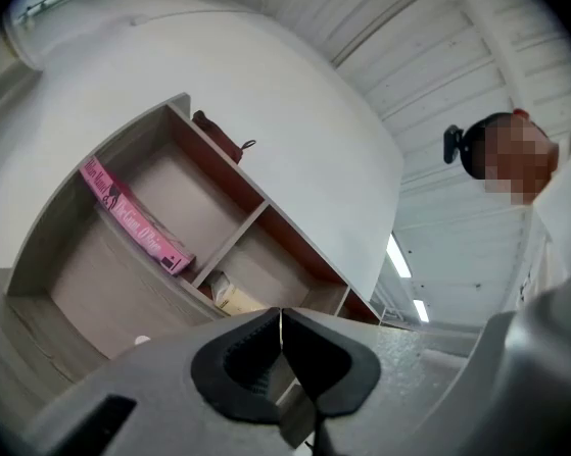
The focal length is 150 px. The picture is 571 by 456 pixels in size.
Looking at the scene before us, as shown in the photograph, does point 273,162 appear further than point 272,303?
Yes

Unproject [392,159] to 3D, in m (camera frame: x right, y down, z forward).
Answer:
(0.893, -0.576, 1.094)

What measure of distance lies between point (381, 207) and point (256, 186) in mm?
809

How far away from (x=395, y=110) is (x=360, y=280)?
1.584 metres

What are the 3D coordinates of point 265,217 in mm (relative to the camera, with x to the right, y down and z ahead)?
(-49, -25, 364)

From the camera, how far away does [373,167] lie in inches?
33.62

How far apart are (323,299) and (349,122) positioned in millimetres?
996

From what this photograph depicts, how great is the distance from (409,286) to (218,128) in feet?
13.879

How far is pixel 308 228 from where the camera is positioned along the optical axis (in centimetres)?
52.0

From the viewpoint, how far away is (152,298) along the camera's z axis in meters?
0.262

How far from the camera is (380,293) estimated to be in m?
3.941

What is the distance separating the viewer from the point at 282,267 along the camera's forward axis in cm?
44.0

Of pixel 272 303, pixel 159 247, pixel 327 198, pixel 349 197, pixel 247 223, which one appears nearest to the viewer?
pixel 159 247

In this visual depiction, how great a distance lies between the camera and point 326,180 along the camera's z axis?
23.82 inches

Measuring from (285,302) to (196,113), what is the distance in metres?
0.521

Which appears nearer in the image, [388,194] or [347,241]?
[347,241]

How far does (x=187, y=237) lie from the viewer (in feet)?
1.080

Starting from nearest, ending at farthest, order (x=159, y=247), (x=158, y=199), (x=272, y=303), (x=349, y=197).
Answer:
1. (x=159, y=247)
2. (x=158, y=199)
3. (x=272, y=303)
4. (x=349, y=197)

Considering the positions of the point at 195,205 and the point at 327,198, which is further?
the point at 327,198

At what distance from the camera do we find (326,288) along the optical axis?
435mm

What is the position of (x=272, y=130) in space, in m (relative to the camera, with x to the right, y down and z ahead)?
(-0.046, -0.359, 0.512)

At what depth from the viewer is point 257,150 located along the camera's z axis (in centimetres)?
46.9

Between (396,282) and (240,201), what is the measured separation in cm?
412.2
